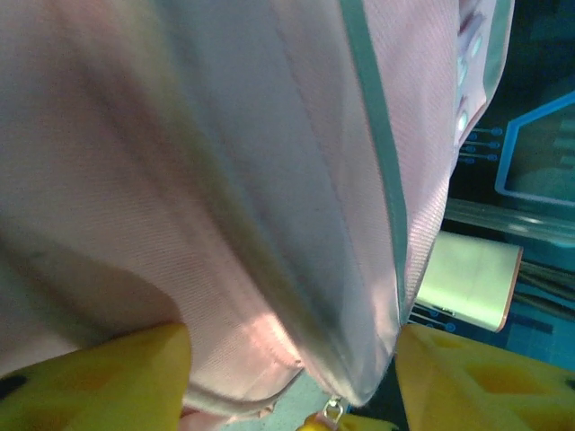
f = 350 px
depth of pixel [29, 265]
Answer: 6.6 centimeters
how far apart pixel [301, 31] and pixel [79, 136]
Answer: 5.2 centimeters
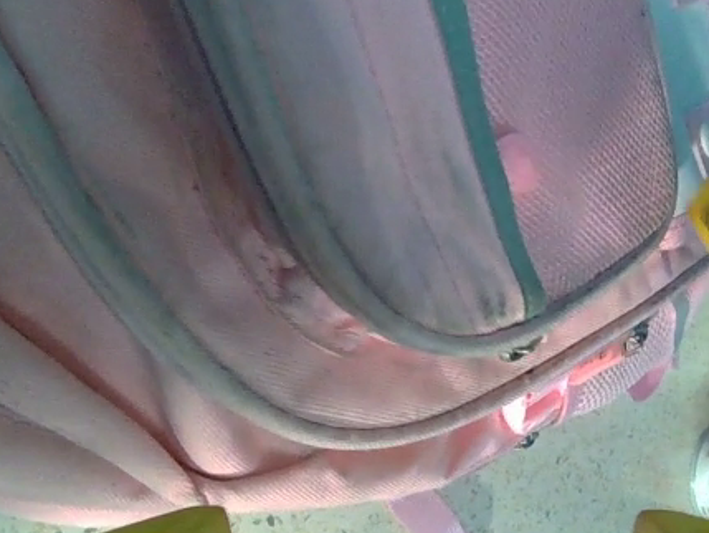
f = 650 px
depth of pixel [633, 447]
Answer: 42.4 centimeters
how far apart pixel [498, 497] and pixel [503, 532]
Answer: 2.1 centimeters
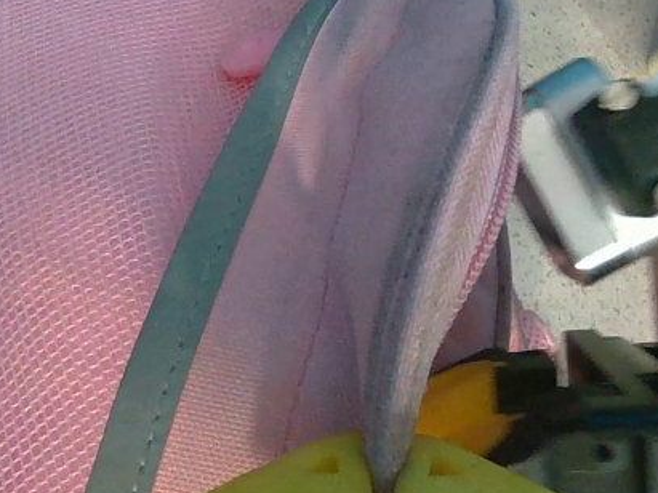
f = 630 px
depth of pixel [410, 423]
Answer: 8.3 centimeters
how far apart pixel [617, 39] and pixel [559, 23]
Answer: 5.6 centimeters
